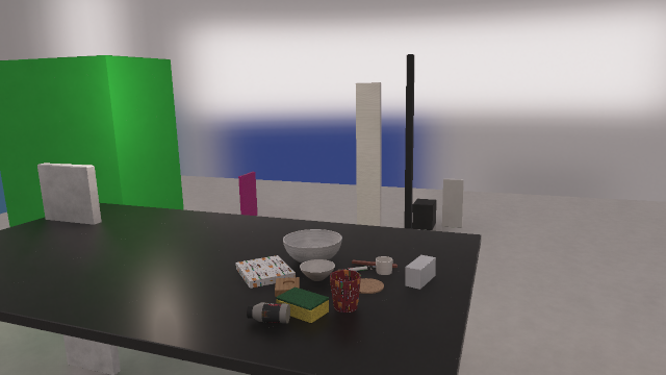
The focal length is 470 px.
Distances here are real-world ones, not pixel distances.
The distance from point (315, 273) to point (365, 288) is 0.14 meters.
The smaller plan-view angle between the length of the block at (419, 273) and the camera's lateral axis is 57°.
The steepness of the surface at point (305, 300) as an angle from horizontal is 1°.
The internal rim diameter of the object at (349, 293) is 0.07 meters.
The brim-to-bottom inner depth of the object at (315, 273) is 0.04 meters.
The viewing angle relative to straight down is 78°.
